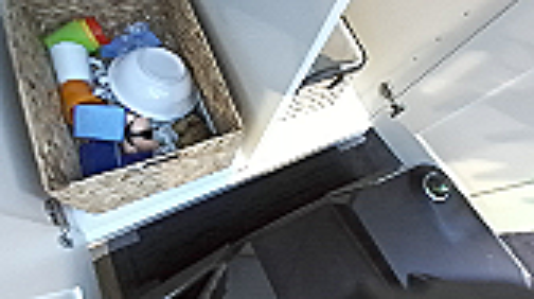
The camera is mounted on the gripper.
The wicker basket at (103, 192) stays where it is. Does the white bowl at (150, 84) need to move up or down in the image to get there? Down.
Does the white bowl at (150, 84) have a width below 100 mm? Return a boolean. False
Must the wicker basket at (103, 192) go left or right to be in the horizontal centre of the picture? Right.
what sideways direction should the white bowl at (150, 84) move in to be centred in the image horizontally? Right.
